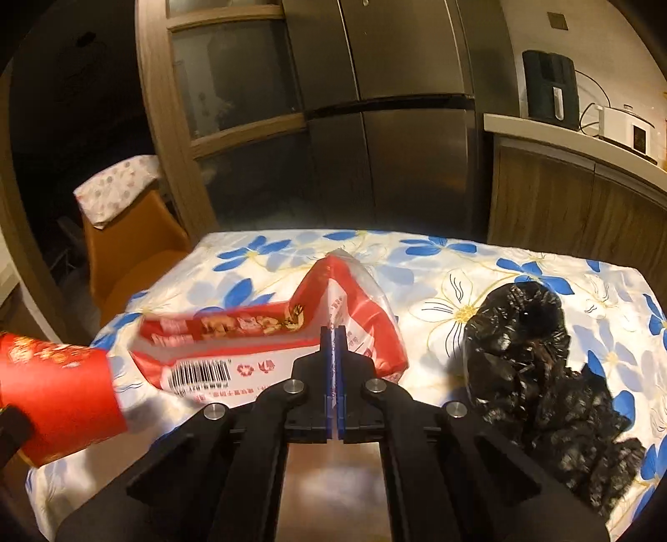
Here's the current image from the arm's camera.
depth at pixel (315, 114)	90 cm
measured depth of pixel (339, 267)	14 cm
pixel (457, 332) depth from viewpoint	18 cm
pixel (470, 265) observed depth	24 cm
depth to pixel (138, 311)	26 cm
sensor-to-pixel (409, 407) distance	7 cm
